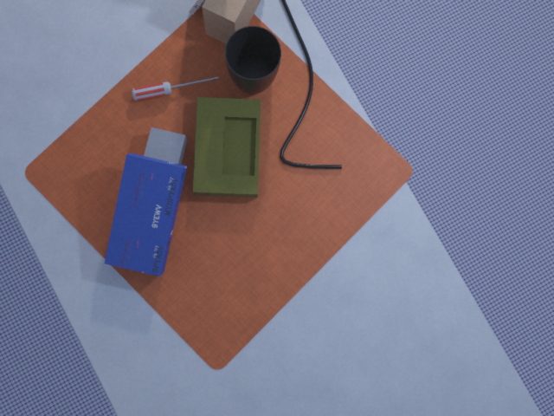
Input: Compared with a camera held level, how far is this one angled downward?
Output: About 81 deg.
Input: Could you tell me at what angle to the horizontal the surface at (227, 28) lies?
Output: About 90 deg.
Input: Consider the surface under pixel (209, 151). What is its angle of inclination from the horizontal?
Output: About 0 deg.
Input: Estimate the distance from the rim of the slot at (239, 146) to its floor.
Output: About 1.2 centimetres.
